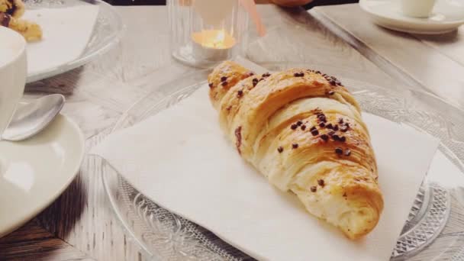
### Could you figure out which of the lit candle and the croissant is farther away?
the lit candle

### Is the width of the croissant above 10 cm? (yes/no)
no

### Find the true width of the lit candle.
around 4.0 cm

